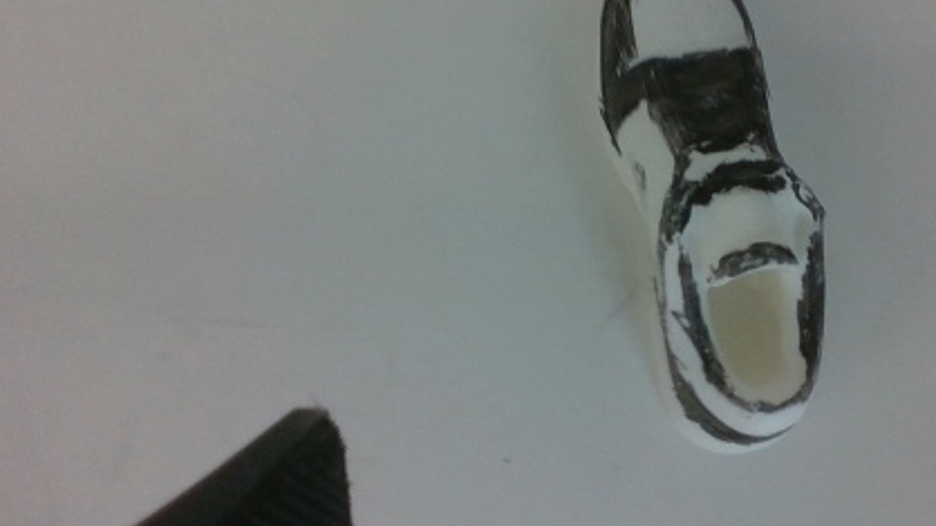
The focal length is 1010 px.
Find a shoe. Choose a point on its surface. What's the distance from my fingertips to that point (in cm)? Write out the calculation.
Where the fingertips would meet: at (647, 488), depth ≈ 11.9 cm
Shoe: at (713, 198), depth ≈ 27.8 cm
Ahead = object depth - fingertip depth = 27.8 - 11.9 = 15.9 cm
Right of the fingertips ≈ 2.8 cm
Down from the fingertips ≈ -3.7 cm
Distance = sqrt(ahead^2 + right^2 + down^2) = sqrt(15.9^2 + 2.8^2 + (-3.7)^2) = 16.6 cm
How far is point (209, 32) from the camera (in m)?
0.344
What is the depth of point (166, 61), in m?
0.341
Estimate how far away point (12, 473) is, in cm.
31.4
